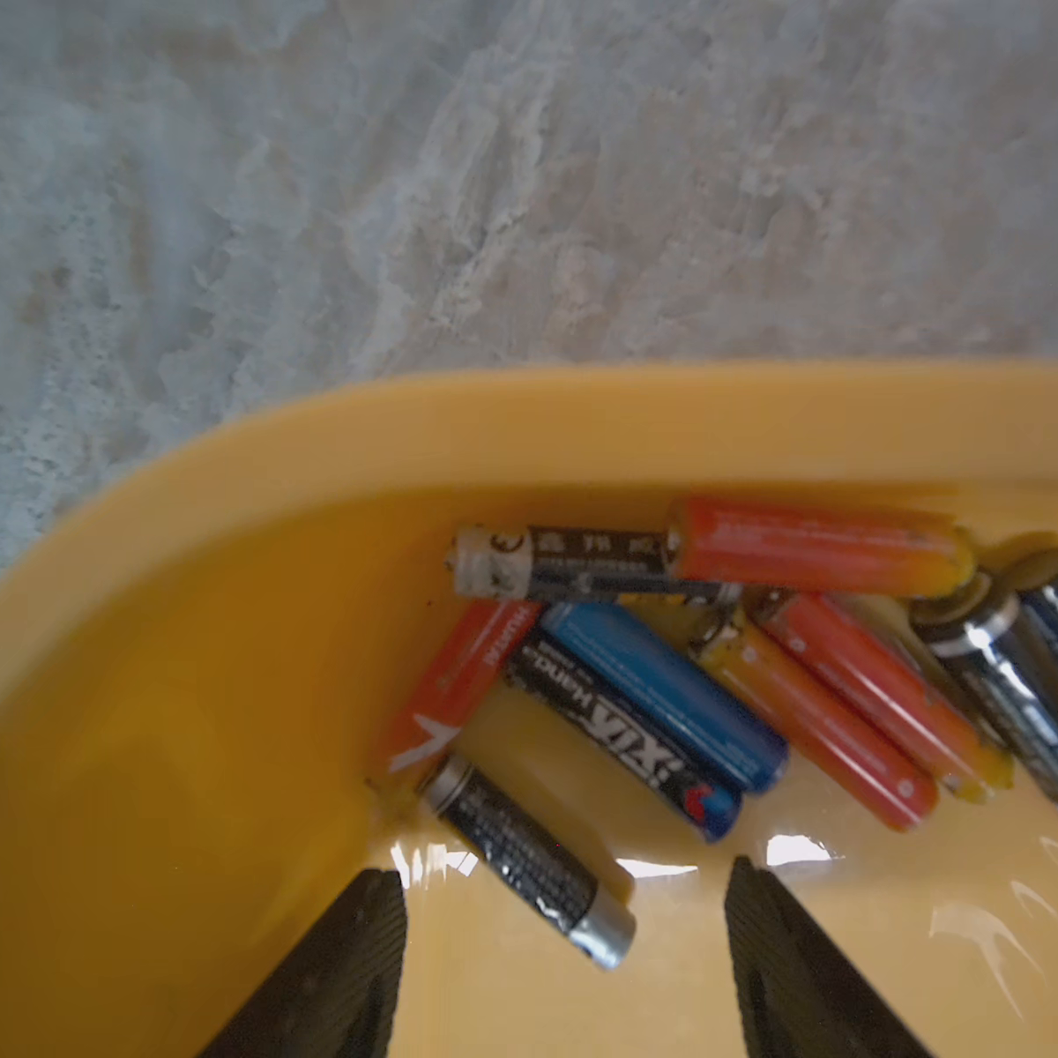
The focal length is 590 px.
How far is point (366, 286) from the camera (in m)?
0.091
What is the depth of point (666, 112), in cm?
8.3
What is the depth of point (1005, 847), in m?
0.105
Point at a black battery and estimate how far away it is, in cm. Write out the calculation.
Pixel: (524, 851)
Edge pixels: (437, 775), (628, 950)
Size in pixels = √((628 − 437)² + (950 − 775)²) = 259 px
True size ≈ 4.4 cm
Distance = focal length × true size / size in pixels = 590 × 4.4 / 259 = 10.0 cm
